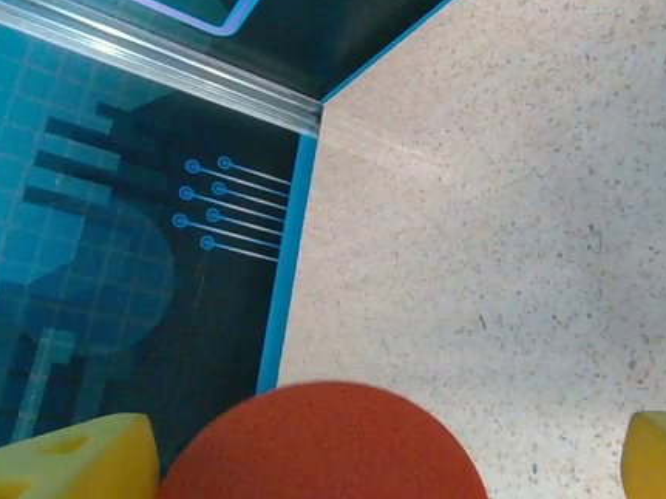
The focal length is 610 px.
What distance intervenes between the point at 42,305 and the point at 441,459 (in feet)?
2.20

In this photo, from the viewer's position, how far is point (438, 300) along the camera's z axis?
0.46 metres

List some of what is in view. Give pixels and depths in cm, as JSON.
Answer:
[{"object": "cap", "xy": [317, 464], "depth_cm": 9.2}]

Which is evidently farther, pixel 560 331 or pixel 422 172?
pixel 422 172

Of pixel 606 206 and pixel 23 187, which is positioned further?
pixel 23 187

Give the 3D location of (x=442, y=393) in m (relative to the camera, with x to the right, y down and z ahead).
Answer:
(0.078, 0.102, 0.429)

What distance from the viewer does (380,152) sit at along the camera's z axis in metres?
0.61

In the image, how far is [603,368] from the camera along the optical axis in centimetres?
31.4

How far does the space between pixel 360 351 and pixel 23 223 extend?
15.89 inches

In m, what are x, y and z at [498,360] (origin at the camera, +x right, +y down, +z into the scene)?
(0.107, 0.072, 0.387)

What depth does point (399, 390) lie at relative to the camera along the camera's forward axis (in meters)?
0.48

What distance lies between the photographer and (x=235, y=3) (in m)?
0.67

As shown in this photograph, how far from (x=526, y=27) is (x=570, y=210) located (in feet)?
0.56

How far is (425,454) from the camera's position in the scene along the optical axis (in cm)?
9.2

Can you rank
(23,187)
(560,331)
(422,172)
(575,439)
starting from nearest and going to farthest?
(575,439) → (560,331) → (422,172) → (23,187)

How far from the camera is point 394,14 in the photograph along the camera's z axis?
25.28 inches

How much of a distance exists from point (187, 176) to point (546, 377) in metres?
0.55

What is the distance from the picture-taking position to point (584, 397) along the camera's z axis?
12.60 inches
